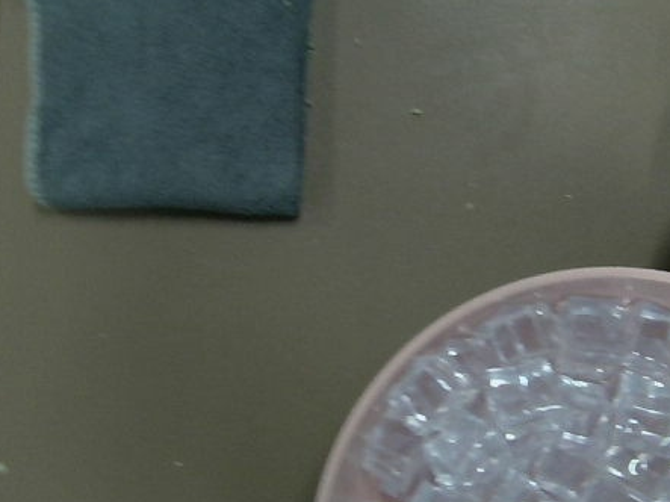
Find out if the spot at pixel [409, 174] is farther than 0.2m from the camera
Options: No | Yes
Yes
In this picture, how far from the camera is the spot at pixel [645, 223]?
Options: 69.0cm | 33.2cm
33.2cm
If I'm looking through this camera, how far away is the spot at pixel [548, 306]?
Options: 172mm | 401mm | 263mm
263mm
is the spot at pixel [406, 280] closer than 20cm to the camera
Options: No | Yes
No
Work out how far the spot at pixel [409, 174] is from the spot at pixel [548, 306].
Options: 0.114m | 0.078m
0.114m
